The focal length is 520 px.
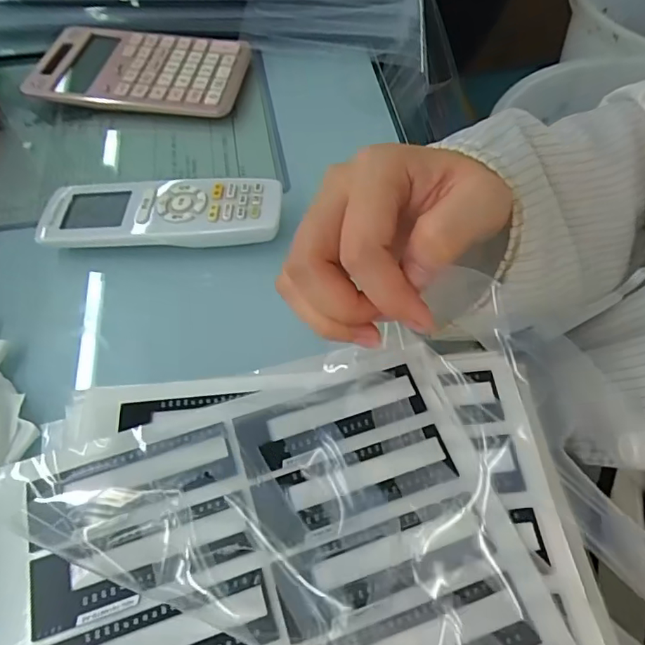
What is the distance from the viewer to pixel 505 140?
0.238 meters

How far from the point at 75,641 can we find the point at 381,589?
0.116m

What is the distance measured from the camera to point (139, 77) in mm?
446

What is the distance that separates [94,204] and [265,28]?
25.6 centimetres

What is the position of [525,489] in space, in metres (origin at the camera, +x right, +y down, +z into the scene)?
(0.087, 0.072, 0.222)

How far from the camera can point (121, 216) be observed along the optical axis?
34.3cm

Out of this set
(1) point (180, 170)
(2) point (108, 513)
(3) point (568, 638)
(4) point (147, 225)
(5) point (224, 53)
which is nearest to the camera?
(3) point (568, 638)

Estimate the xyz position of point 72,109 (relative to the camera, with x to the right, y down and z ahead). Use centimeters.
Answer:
(-21.6, -18.3, 44.5)

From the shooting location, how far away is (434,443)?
232mm

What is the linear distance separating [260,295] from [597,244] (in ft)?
0.678

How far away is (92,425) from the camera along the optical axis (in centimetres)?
23.9

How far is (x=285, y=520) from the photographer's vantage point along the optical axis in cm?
21.5

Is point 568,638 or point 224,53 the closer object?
point 568,638

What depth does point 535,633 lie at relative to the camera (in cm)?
19.1

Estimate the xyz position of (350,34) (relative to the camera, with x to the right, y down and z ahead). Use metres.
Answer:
(0.026, -0.267, 0.480)

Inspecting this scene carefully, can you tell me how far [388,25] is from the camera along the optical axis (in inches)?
18.68

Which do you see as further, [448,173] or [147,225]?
[147,225]

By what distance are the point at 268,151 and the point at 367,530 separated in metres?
0.309

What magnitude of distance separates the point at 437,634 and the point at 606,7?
1335mm

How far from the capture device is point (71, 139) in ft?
1.421

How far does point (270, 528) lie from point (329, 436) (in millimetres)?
47

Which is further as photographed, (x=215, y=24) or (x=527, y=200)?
(x=215, y=24)

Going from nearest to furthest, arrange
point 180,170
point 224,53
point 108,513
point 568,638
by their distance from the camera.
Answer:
point 568,638 < point 108,513 < point 180,170 < point 224,53
